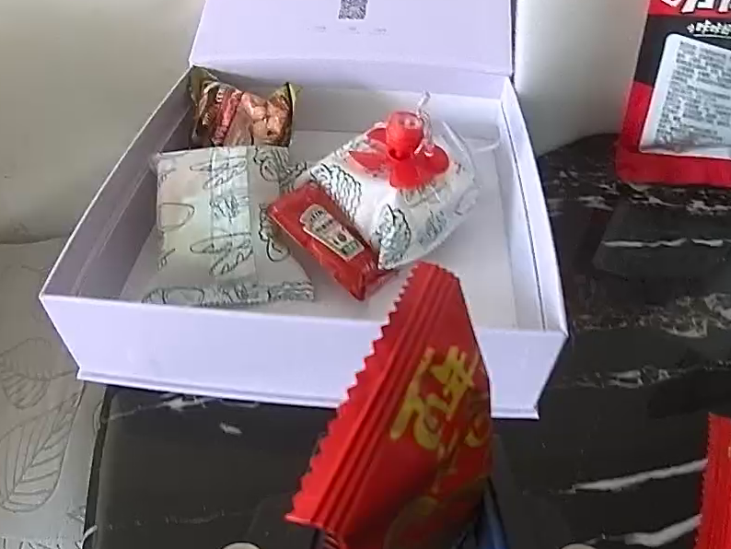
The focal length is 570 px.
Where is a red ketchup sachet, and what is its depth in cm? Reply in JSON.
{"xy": [328, 246], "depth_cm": 27.8}
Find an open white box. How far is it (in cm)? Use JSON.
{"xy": [208, 352], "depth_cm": 22.4}
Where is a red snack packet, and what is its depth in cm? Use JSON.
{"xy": [411, 444], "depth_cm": 8.1}
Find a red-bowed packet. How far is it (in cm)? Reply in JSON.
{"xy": [406, 158], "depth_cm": 29.5}
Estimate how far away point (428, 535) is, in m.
0.087
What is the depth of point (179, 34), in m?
0.577
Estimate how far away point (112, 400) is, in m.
0.242
